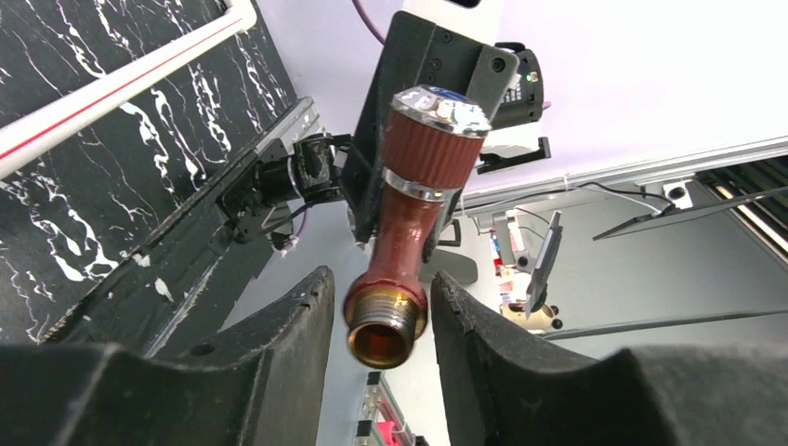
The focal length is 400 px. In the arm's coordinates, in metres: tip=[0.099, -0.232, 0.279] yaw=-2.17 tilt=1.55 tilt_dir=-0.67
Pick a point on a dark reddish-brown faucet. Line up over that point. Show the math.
Dark reddish-brown faucet: pixel (439, 124)
Where the gripper would land: (380, 274)
Offset right in the picture: about -0.034 m (measured parallel to the ground, though from here the point appears right of the landing spot)
Offset up in the picture: about 0.032 m
Picture right, in the arm's axes = (cos(yaw), sin(yaw)) = (cos(-2.17), sin(-2.17)) = (-0.564, -0.826)
Picture up, in the arm's axes = (-sin(yaw), cos(yaw)) = (0.826, -0.564)
Move = offset right * picture right + offset up * picture up = -0.034 * (-0.564, -0.826) + 0.032 * (0.826, -0.564) = (0.046, 0.010) m
New position = tip + move = (0.099, -0.232) + (0.046, 0.010) = (0.145, -0.222) m
Length of the move = sqrt(0.046^2 + 0.010^2) = 0.047 m
Lined up before the move (within 0.02 m)? 0.047 >= 0.02, so no
